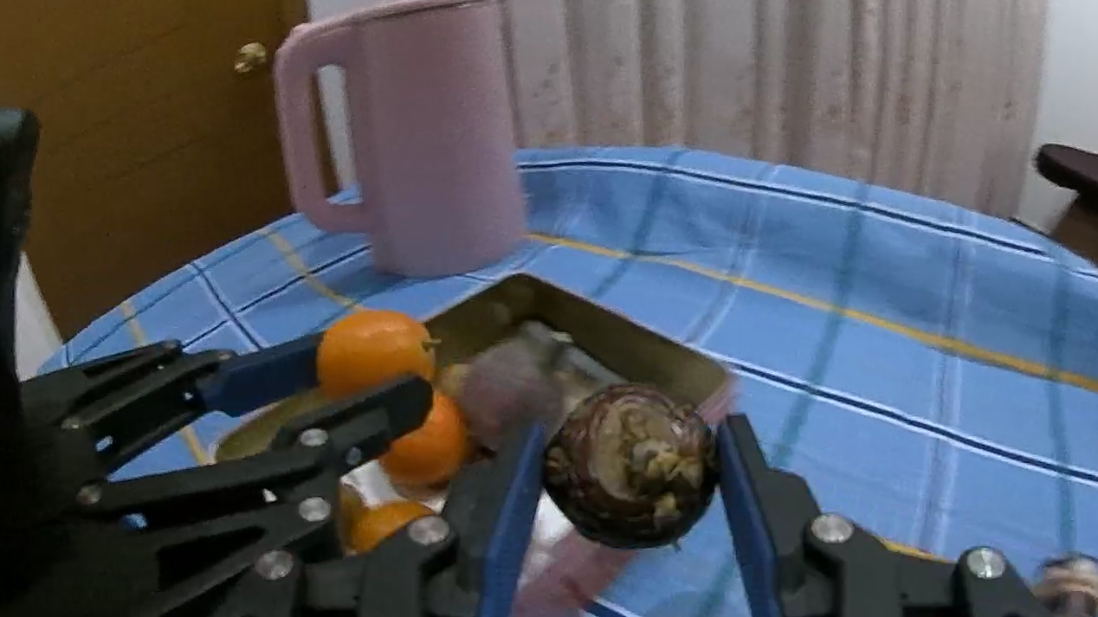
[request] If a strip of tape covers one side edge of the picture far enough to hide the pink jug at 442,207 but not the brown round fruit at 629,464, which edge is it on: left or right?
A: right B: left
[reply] B
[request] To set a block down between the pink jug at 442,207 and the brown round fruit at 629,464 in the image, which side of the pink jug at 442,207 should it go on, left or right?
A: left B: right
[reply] B
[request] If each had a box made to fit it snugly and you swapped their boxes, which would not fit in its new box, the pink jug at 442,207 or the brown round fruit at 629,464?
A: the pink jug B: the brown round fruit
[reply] A
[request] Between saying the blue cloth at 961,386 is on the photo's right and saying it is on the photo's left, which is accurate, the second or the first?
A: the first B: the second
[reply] A
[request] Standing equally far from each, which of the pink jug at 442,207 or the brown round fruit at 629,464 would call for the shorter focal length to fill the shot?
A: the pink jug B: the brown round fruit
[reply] A
